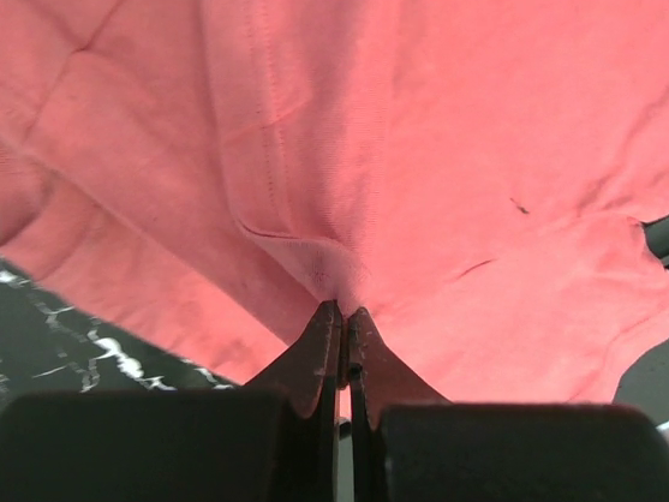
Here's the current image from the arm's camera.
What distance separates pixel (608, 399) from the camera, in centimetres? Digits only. 29.6
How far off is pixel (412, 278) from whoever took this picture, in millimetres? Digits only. 246
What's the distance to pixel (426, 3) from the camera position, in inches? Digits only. 7.6
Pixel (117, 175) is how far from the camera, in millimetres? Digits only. 193
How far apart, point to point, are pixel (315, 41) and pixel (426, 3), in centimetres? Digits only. 5.1
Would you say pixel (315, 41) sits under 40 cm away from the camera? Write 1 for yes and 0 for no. 1
